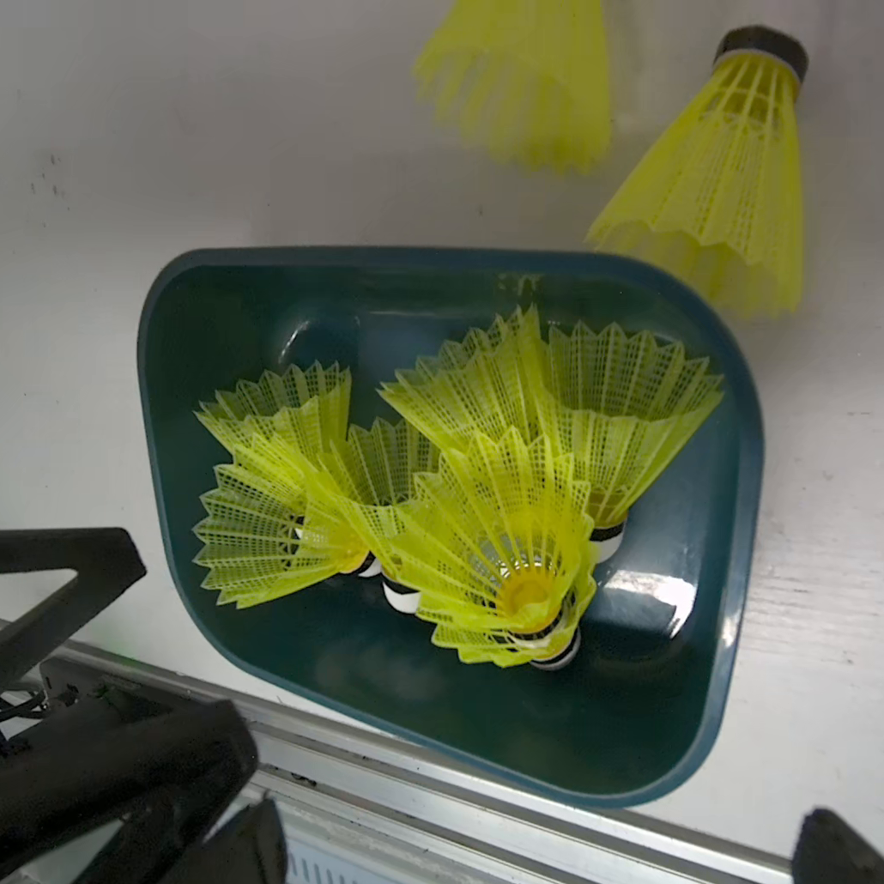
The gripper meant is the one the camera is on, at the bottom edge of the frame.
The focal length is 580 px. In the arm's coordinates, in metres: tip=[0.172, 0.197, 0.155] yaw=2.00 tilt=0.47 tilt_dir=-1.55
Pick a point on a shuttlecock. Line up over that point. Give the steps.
Shuttlecock: at (703, 212)
Going straight down, the gripper lands at: (683, 550)
Gap right in the image ~ 0.005 m
Gap up in the image ~ 0.102 m
Image right, in the arm's axes = (cos(yaw), sin(yaw)) = (cos(2.00), sin(2.00)) = (-0.416, 0.909)
Image up, in the arm's axes = (-sin(yaw), cos(yaw)) = (-0.909, -0.416)
Move = gap right * image right + gap up * image up = 0.005 * (-0.416, 0.909) + 0.102 * (-0.909, -0.416) = (-0.095, -0.038) m
Target = tip + move = (0.172, 0.197) + (-0.095, -0.038) = (0.077, 0.159) m
Distance to move = sqrt((-0.095)**2 + (-0.038)**2) = 0.102 m
Lined up before the move (within 0.02 m)? 0.102 >= 0.02, so no
